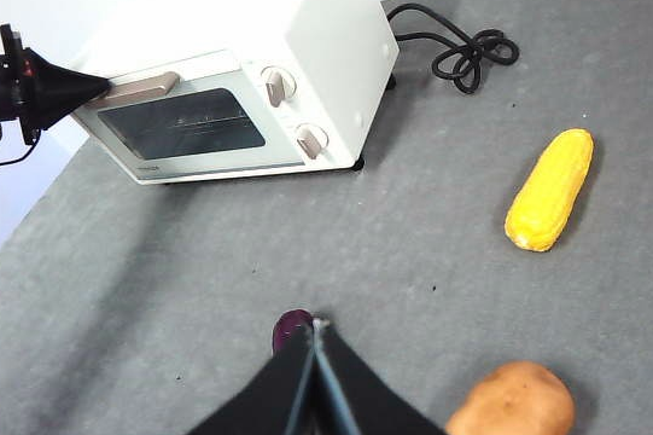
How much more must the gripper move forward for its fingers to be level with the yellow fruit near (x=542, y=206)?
12.0 in
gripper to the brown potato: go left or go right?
Right
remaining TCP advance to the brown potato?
6.6 in
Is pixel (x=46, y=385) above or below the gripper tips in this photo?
Below
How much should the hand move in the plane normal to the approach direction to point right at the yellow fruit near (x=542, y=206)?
Right 7.2 in and down 2.7 in
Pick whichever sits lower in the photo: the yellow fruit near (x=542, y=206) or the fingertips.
The fingertips
